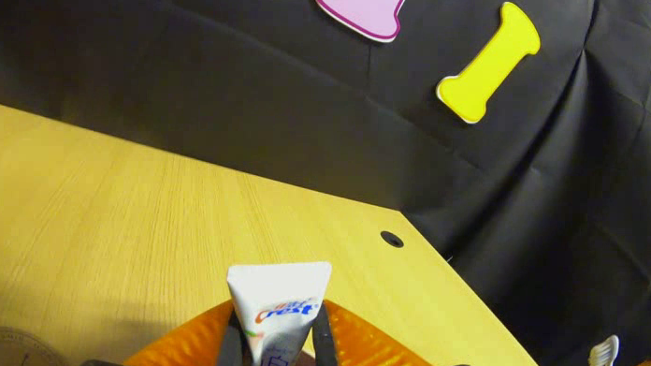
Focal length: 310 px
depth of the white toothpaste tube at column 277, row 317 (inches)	4.4
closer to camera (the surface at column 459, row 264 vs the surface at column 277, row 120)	surface at column 277, row 120
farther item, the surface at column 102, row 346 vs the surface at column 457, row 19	surface at column 457, row 19
